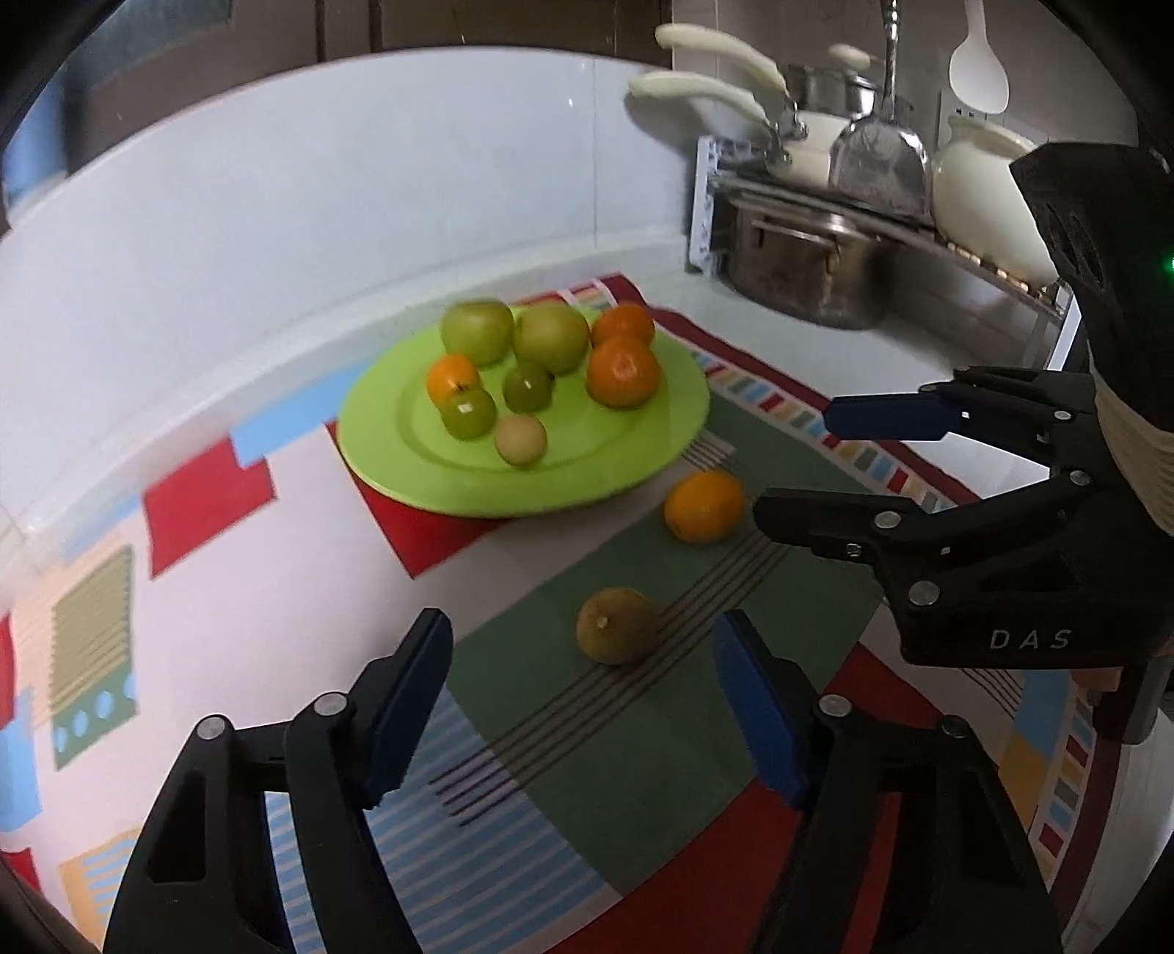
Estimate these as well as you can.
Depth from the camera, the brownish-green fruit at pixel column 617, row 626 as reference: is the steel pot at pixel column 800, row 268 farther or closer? farther
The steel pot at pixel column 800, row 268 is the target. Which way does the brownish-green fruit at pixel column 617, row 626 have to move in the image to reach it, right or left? right
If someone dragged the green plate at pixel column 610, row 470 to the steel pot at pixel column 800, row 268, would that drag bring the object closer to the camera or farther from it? farther
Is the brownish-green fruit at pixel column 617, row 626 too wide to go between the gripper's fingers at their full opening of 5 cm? no
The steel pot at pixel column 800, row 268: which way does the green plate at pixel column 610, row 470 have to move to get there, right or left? right
